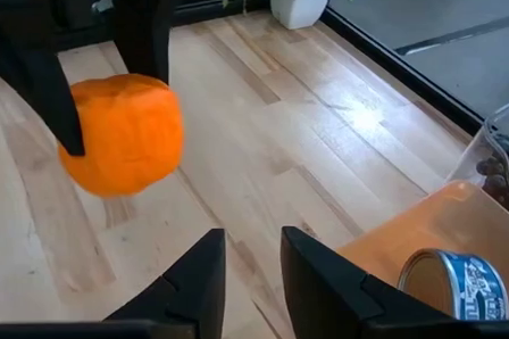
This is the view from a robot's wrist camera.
Which side of the image, right or left, is farther from the fruit located at (127,104)?
A: left
B: right
Answer:
B
Is the fruit located at (127,104) inside a full-height crop that spans from the image's right edge to the gripper?
A: no
B: yes
Answer:
A
